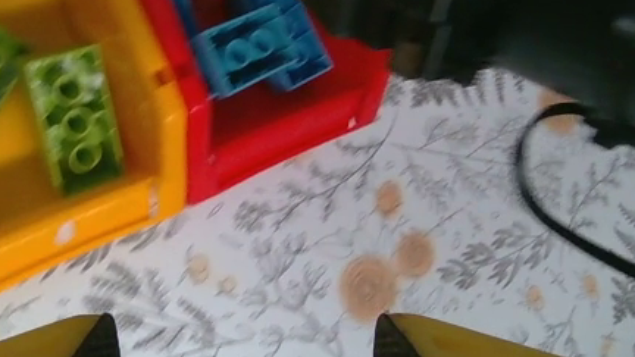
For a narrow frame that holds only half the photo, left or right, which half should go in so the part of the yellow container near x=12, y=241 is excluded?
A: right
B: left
A: right
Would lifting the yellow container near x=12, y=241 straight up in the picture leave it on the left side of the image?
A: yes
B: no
A: yes
